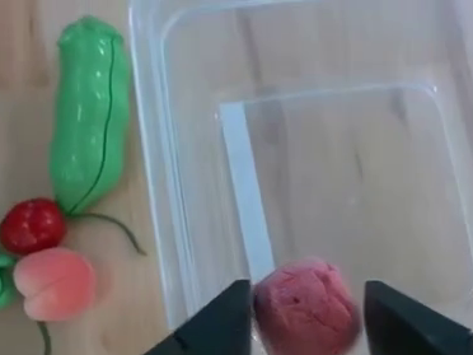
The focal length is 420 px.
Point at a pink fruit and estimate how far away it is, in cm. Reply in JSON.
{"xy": [54, 274], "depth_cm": 16.4}
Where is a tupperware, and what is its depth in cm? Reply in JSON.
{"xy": [380, 135], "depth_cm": 21.2}
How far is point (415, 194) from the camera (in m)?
0.210
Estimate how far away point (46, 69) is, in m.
0.198
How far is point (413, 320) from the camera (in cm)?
8.1
